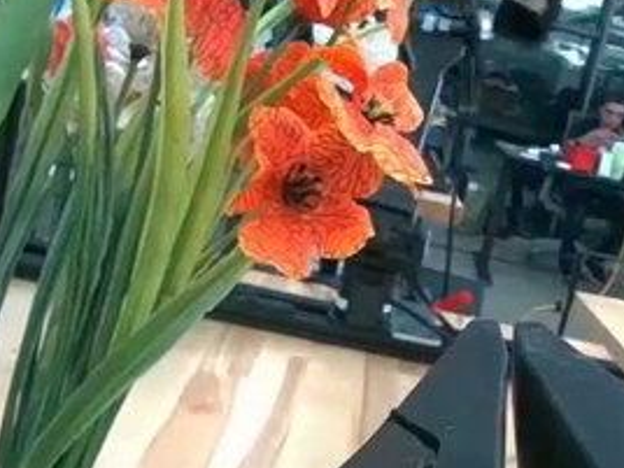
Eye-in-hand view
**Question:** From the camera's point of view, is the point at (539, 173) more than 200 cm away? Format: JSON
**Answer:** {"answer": true}

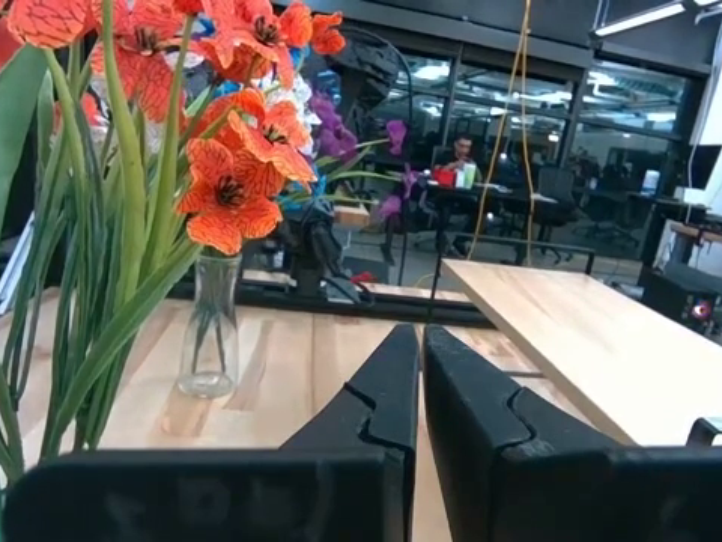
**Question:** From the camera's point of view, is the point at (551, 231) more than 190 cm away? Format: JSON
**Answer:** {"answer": true}

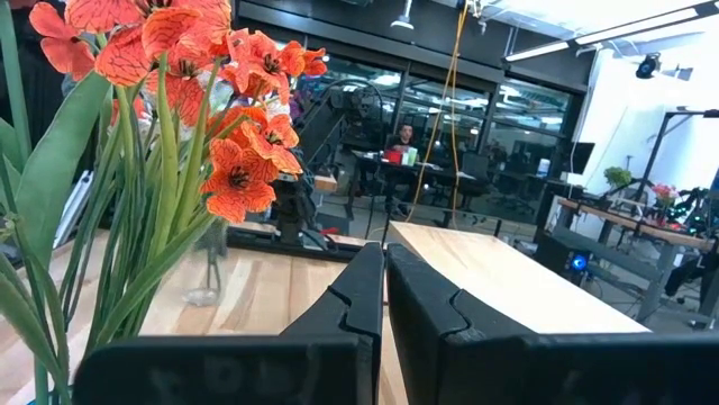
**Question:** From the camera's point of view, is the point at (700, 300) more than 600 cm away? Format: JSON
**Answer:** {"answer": false}

